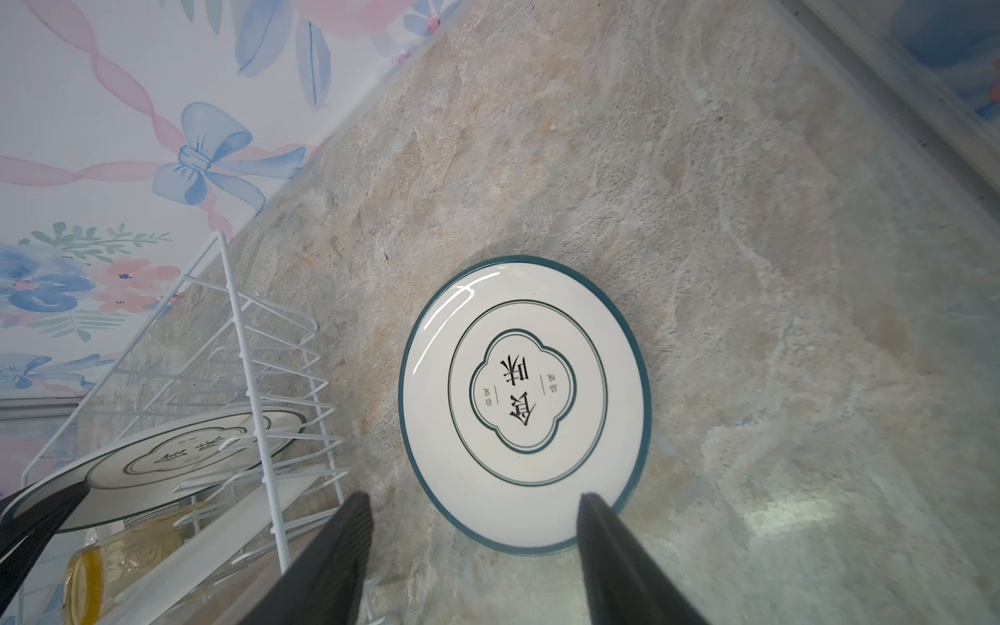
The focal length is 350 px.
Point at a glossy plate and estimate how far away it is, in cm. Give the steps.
Location: (525, 383)
Endpoints: (403, 438), (645, 372)
Size in pixels = sqrt((645 - 403)^2 + (438 - 372)^2) = 251 px
Real size ≈ 17.4 cm
Distance from the camera = focal length * real size / size in pixels = 350 * 17.4 / 251 = 24.3 cm
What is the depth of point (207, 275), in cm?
49.7
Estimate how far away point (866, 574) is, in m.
0.158
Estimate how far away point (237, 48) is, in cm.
32.5
